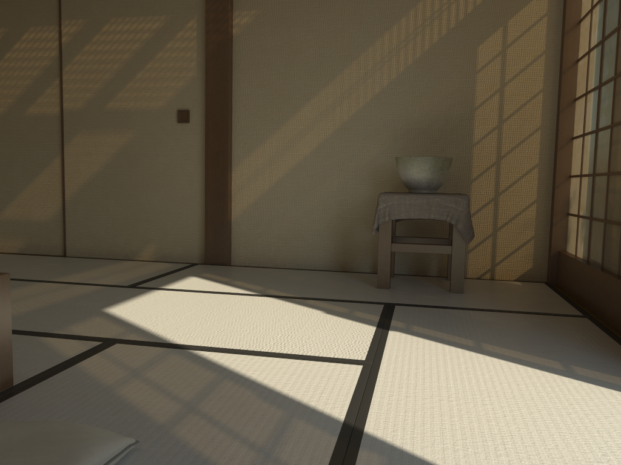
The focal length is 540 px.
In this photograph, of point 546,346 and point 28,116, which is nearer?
point 546,346

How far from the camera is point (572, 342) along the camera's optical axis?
87.8 inches

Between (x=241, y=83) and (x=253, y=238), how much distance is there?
1.18 metres

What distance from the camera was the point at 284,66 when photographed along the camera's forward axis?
3.99 metres

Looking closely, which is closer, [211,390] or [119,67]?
[211,390]

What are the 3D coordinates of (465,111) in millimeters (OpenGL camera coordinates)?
(1080, 843, -3749)

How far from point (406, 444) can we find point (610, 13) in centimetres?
271

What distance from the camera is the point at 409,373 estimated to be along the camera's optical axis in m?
1.83

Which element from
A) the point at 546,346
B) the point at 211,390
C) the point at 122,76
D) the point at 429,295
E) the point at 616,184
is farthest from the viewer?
the point at 122,76

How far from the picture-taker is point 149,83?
4.23m

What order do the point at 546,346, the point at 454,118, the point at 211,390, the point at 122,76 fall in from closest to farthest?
1. the point at 211,390
2. the point at 546,346
3. the point at 454,118
4. the point at 122,76

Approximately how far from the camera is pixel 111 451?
3.80 feet

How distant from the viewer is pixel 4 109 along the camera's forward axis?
4545 millimetres

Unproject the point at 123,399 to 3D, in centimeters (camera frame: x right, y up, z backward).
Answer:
(-54, -49, -156)

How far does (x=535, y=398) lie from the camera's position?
163cm

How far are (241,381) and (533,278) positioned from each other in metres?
2.70

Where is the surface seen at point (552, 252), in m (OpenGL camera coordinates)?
(1.63, -0.14, -3.64)

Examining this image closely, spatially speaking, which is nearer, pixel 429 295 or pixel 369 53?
pixel 429 295

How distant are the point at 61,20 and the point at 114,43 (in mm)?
514

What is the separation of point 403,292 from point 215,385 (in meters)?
1.77

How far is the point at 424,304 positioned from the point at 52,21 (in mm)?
3749

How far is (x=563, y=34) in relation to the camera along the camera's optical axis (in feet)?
11.6

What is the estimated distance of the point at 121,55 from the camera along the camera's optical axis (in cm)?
425
